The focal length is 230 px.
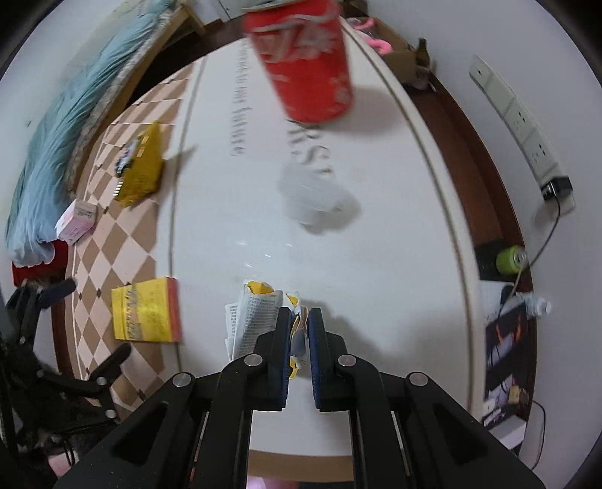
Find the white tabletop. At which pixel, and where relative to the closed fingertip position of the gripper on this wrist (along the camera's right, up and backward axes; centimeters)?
(233, 225), offset (-5.3, 6.0, -4.8)

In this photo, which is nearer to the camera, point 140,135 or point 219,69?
point 140,135

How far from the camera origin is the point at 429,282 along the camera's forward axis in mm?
132

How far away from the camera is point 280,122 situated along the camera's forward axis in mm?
187

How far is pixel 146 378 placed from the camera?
0.581ft

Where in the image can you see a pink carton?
[75, 222]

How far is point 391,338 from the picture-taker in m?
0.132

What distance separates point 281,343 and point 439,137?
776 millimetres

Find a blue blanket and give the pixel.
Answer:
[71,124]

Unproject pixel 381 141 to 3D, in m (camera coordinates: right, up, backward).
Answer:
(0.064, 0.089, -0.158)

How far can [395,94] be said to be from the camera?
0.162m

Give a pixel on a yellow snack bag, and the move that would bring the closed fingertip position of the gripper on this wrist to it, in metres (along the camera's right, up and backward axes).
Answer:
(139, 167), offset (-0.156, 0.122, -0.045)

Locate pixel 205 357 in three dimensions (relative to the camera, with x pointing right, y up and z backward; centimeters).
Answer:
(-7.5, -8.2, -16.3)

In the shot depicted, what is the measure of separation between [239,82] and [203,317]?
266 mm

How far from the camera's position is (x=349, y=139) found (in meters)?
0.165

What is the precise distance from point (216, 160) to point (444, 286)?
8.53 inches

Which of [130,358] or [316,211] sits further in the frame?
[130,358]

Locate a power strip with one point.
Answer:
(523, 131)

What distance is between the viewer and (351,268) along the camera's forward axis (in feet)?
0.485

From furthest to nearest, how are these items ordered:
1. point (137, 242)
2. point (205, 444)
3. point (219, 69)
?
1. point (219, 69)
2. point (137, 242)
3. point (205, 444)

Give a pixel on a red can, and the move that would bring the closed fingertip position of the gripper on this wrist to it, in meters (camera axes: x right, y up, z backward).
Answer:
(304,63), offset (0.003, 0.158, 0.019)

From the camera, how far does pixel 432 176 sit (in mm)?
143

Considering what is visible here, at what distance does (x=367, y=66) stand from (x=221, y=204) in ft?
0.688
